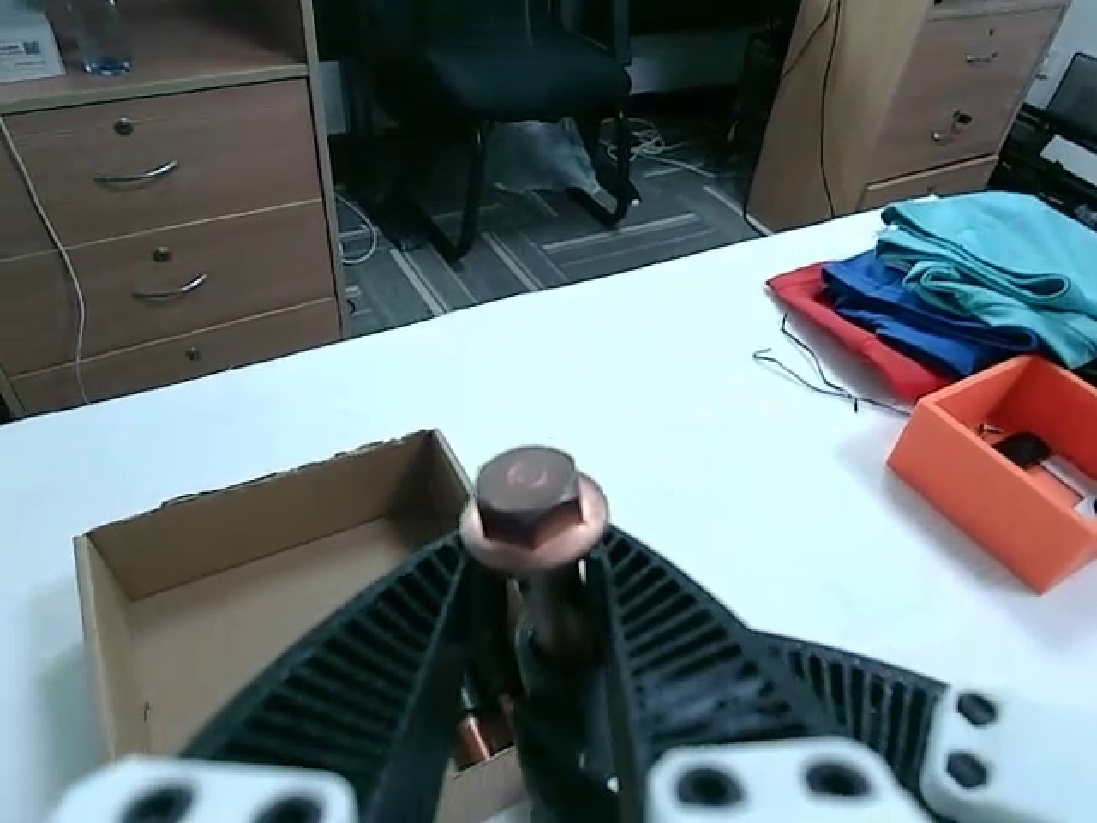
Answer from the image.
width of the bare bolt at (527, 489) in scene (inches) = 0.6
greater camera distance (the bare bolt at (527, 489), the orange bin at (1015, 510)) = orange bin
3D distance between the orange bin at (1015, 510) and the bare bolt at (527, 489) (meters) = 0.359
